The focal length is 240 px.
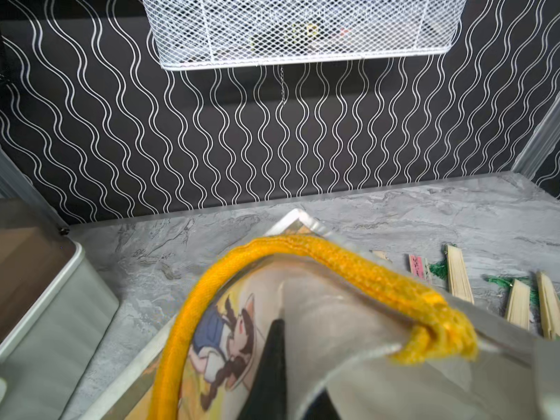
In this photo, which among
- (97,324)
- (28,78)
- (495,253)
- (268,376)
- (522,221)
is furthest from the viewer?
(522,221)

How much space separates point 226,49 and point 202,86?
177 mm

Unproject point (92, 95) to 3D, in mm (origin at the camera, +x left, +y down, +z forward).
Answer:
(322, -186, 412)

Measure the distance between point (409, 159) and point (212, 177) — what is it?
1.586ft

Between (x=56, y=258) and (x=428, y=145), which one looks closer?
(x=56, y=258)

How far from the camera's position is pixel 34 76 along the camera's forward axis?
38.6 centimetres

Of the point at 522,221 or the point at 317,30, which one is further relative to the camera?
the point at 522,221

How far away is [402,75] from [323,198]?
291 mm

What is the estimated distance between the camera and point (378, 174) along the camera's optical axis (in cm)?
58.8

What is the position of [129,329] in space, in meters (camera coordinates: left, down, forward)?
(0.229, 0.170, 0.379)

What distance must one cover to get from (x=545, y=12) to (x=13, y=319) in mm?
897

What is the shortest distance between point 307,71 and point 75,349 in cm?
52.8

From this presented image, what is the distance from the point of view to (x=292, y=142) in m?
0.509

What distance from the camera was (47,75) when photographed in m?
0.389

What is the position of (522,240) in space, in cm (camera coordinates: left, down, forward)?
(-48.4, 5.6, 44.6)

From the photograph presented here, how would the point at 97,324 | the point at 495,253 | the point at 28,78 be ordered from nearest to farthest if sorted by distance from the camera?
the point at 97,324, the point at 28,78, the point at 495,253

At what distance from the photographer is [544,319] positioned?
33.8 cm

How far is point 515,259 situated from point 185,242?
633 mm

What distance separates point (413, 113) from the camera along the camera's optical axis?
0.497 meters

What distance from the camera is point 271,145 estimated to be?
0.509 meters

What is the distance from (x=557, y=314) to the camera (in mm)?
342

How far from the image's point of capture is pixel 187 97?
0.432m

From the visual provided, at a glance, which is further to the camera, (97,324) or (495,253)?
(495,253)
